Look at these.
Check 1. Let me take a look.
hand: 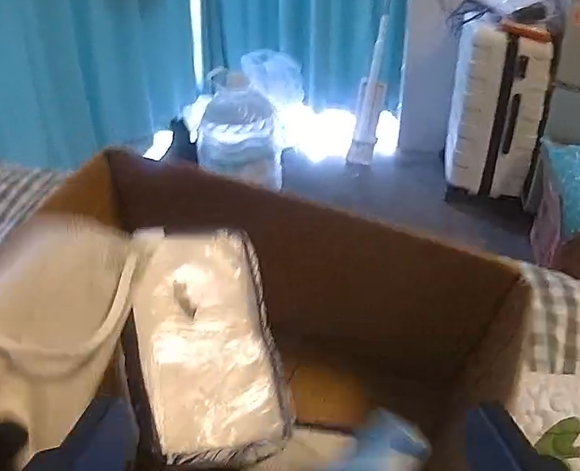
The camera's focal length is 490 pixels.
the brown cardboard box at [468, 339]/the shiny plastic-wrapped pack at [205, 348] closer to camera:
The shiny plastic-wrapped pack
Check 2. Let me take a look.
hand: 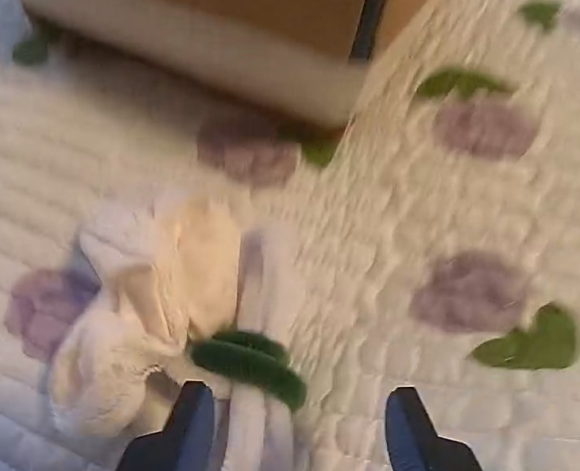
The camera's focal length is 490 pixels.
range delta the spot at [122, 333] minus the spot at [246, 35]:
-5 cm
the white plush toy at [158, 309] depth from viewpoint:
13 cm
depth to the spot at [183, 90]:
23 cm
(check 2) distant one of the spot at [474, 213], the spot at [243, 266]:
The spot at [474, 213]
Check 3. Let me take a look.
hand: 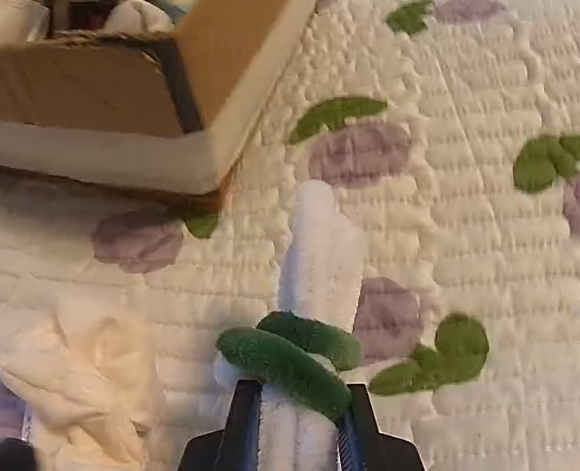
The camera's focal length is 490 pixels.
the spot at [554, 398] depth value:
13 cm
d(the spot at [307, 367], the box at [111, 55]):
12 cm
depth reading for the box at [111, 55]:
15 cm
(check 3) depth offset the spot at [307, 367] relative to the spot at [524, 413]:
-3 cm
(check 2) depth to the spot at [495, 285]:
18 cm
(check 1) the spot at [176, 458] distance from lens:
13 cm
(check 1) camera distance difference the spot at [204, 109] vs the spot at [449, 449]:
132 cm
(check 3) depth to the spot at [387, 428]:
15 cm
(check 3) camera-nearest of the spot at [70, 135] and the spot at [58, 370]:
The spot at [58, 370]
